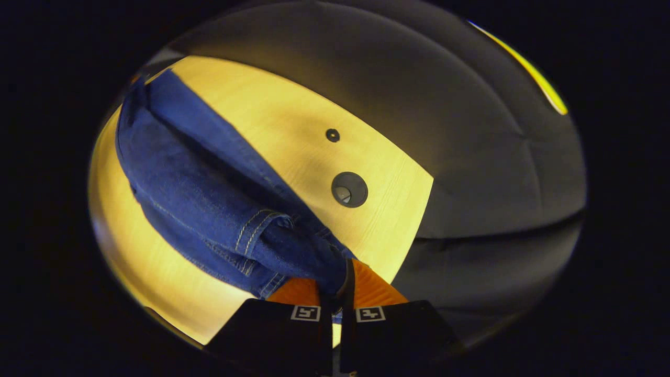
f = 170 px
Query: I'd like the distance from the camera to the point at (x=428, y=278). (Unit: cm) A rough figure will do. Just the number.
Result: 38
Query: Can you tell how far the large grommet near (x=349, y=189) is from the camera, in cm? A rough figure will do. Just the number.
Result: 23
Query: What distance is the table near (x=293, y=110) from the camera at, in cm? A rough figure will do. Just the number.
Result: 24
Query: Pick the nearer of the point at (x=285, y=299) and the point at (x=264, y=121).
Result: point at (x=285, y=299)
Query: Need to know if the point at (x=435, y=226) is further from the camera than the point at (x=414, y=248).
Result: nope
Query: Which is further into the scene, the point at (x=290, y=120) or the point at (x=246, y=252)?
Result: point at (x=290, y=120)
